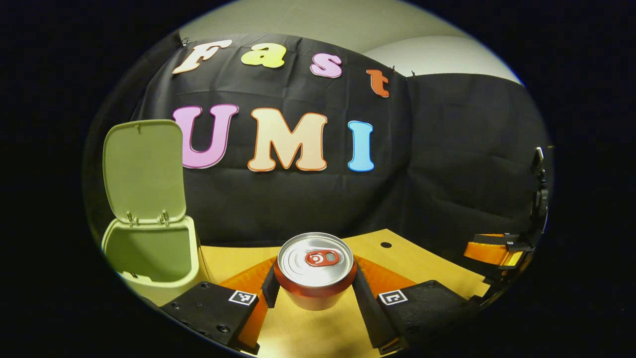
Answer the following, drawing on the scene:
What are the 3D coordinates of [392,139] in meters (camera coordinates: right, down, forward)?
(0.411, -0.255, 0.775)

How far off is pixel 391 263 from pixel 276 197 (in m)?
0.538

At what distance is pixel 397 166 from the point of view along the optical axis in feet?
2.553

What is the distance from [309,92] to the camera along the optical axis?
0.625 m

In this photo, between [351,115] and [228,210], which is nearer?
[228,210]

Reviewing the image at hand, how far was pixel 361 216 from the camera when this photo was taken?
2.588 feet

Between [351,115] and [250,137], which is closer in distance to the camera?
[250,137]

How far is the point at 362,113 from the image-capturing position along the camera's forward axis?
0.731m

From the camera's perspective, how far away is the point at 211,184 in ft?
1.695

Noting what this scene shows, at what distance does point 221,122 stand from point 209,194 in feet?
1.075

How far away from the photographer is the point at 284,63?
0.554m

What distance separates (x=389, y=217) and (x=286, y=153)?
66.7 cm

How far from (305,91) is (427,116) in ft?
2.502

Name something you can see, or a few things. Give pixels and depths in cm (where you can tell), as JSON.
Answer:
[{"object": "olive-green plastic desktop garbage bin", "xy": [149, 258]}, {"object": "pale wooden worktop", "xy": [422, 261], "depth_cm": 43.0}]

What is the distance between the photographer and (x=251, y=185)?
57.8 cm

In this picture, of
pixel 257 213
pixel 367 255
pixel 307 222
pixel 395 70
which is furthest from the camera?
pixel 395 70

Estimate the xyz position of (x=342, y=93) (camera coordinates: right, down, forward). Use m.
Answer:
(0.123, -0.506, 0.681)

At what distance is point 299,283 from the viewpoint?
88mm
